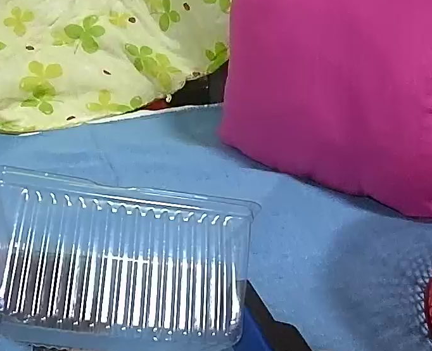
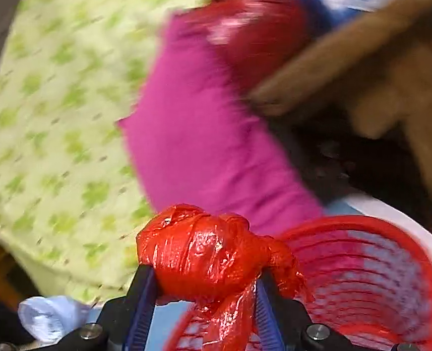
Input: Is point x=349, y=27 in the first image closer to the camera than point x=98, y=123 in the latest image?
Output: yes
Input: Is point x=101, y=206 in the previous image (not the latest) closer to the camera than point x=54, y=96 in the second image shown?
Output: yes
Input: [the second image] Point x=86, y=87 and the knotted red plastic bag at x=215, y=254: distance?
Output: approximately 113.4 cm
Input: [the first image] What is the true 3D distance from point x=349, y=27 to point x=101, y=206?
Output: approximately 38.6 cm
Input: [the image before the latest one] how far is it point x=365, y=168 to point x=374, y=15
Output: approximately 17.0 cm
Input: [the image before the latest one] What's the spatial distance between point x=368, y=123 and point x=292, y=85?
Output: approximately 10.3 cm
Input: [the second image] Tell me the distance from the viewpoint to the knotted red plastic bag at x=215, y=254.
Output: approximately 12.1 cm
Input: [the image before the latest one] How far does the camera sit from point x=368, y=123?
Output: approximately 40.5 cm
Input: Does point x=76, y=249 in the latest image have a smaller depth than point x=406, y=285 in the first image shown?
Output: no
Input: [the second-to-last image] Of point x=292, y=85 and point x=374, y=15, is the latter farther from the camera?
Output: no
